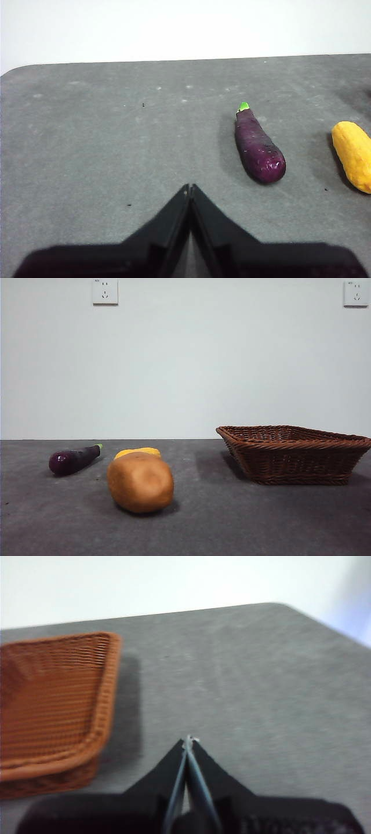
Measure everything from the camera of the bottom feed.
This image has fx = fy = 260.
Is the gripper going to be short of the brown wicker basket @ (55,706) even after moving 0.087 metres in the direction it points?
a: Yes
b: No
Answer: a
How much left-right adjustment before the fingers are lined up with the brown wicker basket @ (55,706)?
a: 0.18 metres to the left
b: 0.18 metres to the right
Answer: a
